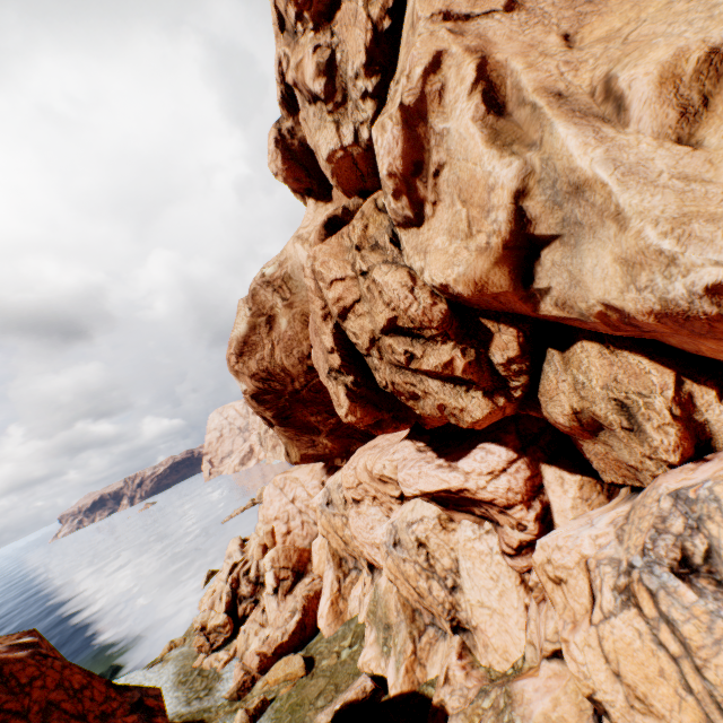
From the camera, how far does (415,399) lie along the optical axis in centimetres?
1302

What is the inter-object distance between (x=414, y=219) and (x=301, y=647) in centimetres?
3107

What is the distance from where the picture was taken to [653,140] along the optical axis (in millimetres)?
5449

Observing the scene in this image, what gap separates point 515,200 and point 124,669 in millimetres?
52644

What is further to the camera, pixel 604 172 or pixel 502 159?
pixel 502 159

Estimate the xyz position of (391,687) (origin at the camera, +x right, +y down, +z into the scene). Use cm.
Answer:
(150, 1635, 1814)

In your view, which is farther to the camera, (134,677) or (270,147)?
(134,677)

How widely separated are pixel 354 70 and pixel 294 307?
1268cm

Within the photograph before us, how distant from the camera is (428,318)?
32.0 ft

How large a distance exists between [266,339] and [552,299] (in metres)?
19.5

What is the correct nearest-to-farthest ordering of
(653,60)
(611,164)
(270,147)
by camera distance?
(611,164)
(653,60)
(270,147)

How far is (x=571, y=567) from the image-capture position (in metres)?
8.95

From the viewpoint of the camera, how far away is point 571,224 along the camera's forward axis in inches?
256

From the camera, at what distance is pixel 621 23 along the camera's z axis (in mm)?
7250

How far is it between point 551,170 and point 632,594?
8.16 m

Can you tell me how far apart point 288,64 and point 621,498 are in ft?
67.4

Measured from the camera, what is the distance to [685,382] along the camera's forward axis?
786 centimetres

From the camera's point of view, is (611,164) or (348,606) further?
(348,606)

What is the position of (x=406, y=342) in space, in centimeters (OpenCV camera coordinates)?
(134, -56, 1089)

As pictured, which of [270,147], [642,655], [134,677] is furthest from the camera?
[134,677]

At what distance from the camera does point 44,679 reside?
9.73 meters

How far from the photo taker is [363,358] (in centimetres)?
1383

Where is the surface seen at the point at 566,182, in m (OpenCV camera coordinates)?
(3.50, -3.05, 6.16)
